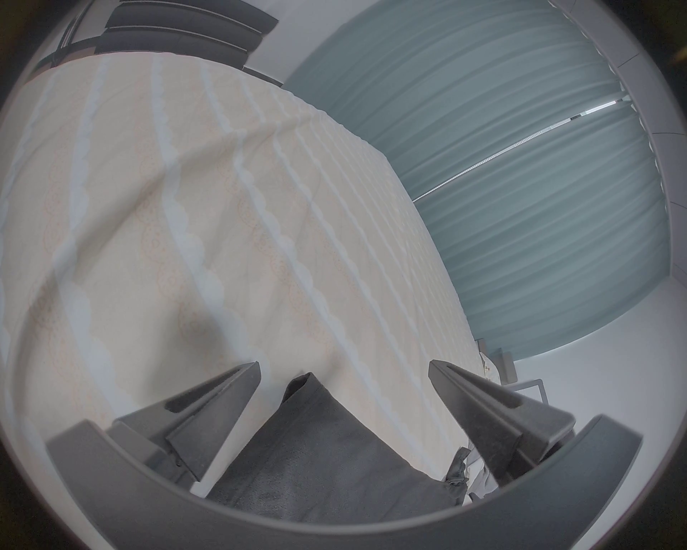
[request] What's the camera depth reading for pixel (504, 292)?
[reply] 112.2 cm
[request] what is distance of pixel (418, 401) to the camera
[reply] 23.5 cm
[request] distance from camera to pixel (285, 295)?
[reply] 14.3 cm
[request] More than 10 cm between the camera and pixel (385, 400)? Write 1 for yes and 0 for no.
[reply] 1
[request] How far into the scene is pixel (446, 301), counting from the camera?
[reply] 65.4 cm
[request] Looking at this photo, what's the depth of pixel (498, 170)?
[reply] 86.6 cm
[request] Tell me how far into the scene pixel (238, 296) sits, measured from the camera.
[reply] 11.4 cm
